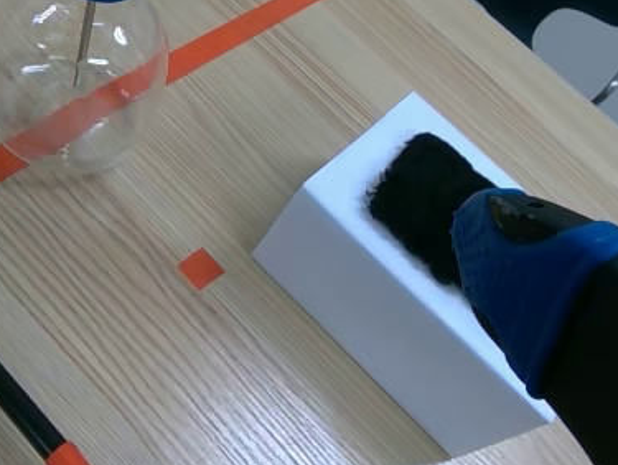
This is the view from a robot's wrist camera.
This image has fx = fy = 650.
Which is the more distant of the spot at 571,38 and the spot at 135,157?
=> The spot at 571,38.
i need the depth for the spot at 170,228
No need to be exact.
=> 36 cm.
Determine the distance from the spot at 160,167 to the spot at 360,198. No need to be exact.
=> 13 cm.
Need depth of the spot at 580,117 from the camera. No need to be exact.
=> 56 cm.
